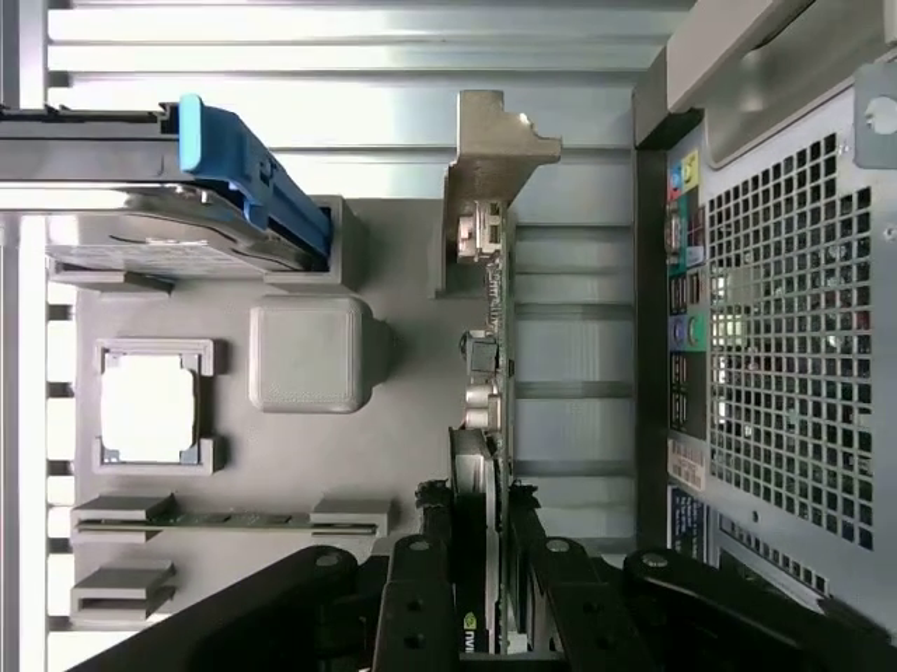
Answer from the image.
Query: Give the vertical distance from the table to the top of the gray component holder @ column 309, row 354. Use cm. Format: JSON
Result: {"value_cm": 14.7}
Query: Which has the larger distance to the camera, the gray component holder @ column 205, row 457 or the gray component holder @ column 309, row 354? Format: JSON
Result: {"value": "gray component holder @ column 205, row 457"}
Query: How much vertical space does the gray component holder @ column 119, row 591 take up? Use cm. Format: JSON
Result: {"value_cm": 3.2}
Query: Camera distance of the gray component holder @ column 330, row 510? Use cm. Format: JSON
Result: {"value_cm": 25.5}
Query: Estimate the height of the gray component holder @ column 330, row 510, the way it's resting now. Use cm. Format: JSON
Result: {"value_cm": 3.1}
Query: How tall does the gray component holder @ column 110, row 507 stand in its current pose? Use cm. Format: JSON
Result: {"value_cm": 3.3}
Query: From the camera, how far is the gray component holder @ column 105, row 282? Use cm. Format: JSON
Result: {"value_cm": 23.6}
